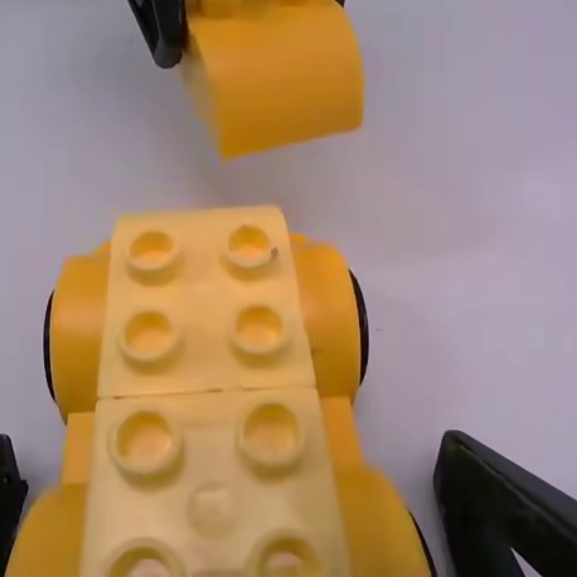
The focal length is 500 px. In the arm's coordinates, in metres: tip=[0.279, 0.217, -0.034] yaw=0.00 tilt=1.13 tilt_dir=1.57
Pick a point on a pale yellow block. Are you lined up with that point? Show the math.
Pale yellow block: pixel (213, 483)
Going straight down, the gripper lands at: (228, 461)
Error right in the picture ≈ -0.002 m
Error up in the picture ≈ -0.013 m
Picture right, in the arm's axes = (cos(yaw), sin(yaw)) = (cos(0.00), sin(0.00)) = (1.000, 0.000)
Picture up, in the arm's axes = (-sin(yaw), cos(yaw)) = (0.000, 1.000)
Move = error right × picture right + error up × picture up = -0.002 × (1.000, 0.000) + (-0.013) × (0.000, 1.000) = (-0.002, -0.013) m
New position = tip + move = (0.279, 0.217) + (-0.002, -0.013) = (0.277, 0.204) m
Length of the move = √((-0.002)² + (-0.013)²) = 0.013 m
Lined up (within 0.02 m)? 0.013 < 0.02, so yes
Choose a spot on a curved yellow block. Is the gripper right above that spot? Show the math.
Curved yellow block: pixel (271, 69)
Going straight down, the gripper lands at: (228, 461)
Error right in the picture ≈ 0.008 m
Error up in the picture ≈ 0.061 m
Picture right, in the arm's axes = (cos(yaw), sin(yaw)) = (cos(0.00), sin(0.00)) = (1.000, 0.000)
Picture up, in the arm's axes = (-sin(yaw), cos(yaw)) = (0.000, 1.000)
Move = error right × picture right + error up × picture up = 0.008 × (1.000, 0.000) + 0.061 × (0.000, 1.000) = (0.008, 0.061) m
New position = tip + move = (0.279, 0.217) + (0.008, 0.061) = (0.287, 0.278) m
Length of the move = √(0.008² + 0.061²) = 0.062 m
Lined up (within 0.02 m)? 0.062 ≥ 0.02, so no
